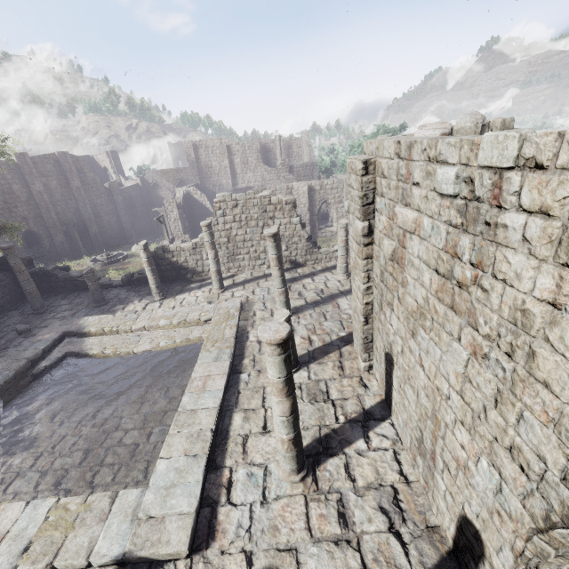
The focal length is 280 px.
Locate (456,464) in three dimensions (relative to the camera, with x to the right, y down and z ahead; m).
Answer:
(2.88, 3.02, 4.77)

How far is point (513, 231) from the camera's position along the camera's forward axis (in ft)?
10.3

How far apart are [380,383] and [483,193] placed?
21.8 ft

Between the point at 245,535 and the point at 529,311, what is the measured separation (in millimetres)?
6390

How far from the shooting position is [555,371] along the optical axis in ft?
9.19

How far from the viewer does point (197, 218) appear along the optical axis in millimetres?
38312

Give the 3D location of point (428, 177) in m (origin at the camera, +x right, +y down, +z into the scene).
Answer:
(2.37, -1.77, 4.69)

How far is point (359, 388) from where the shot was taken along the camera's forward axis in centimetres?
884

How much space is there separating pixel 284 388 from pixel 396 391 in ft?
11.1

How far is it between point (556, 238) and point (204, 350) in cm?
1024

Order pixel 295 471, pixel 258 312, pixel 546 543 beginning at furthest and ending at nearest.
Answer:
pixel 258 312 > pixel 295 471 > pixel 546 543

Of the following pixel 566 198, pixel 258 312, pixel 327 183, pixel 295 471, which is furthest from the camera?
pixel 327 183

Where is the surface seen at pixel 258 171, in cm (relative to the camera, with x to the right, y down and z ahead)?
(-421, -1820, 4569)

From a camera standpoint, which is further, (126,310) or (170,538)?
(126,310)

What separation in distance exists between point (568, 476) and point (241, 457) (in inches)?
250

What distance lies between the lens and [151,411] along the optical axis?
9.12m

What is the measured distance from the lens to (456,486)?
4840mm

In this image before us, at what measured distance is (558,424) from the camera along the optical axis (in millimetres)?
2828

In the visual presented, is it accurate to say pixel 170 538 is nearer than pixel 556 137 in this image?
No

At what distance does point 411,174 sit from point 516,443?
14.2 feet

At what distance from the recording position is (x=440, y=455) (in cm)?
527

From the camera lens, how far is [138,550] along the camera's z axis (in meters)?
5.35

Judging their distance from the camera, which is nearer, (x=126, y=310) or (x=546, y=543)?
(x=546, y=543)
